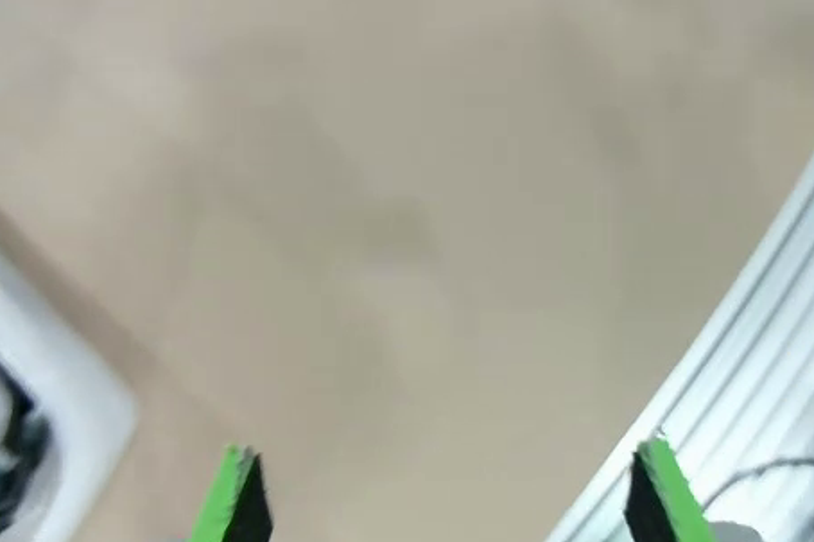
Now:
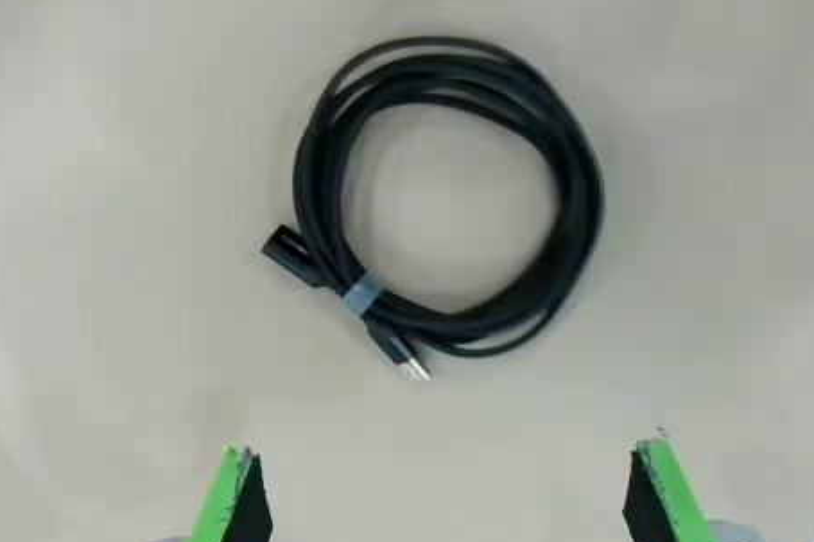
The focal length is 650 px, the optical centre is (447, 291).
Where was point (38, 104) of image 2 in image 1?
out of view
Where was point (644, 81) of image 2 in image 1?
out of view
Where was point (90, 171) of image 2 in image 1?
out of view
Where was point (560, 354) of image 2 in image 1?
out of view
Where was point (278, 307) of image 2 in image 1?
out of view
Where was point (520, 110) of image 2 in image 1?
out of view
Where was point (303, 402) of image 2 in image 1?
out of view
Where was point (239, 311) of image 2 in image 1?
out of view
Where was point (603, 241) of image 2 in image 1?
out of view
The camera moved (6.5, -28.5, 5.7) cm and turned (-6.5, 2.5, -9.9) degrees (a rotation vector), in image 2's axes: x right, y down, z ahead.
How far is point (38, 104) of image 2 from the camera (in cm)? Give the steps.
Match in image 1: out of view, so can't triangulate
Depth by eye ≈ 28.0 cm
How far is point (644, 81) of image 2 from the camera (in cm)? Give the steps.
Match in image 1: out of view, so can't triangulate
Depth by eye ≈ 28.8 cm
